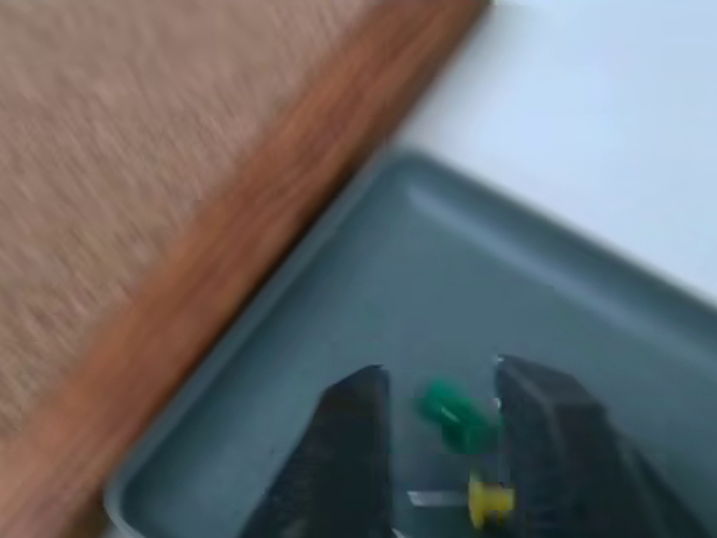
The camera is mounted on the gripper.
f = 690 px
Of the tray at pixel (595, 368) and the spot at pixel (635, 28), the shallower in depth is the tray at pixel (595, 368).
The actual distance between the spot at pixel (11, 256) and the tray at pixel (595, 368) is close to 0.113 metres.
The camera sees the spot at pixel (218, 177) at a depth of 0.141 metres.
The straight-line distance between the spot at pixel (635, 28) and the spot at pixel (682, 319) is 0.091 metres.
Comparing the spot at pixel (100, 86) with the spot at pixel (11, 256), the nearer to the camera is the spot at pixel (11, 256).
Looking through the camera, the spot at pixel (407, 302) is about 0.136 metres away.
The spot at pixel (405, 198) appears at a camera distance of 0.145 metres.
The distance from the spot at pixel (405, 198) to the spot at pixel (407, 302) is 0.023 metres.
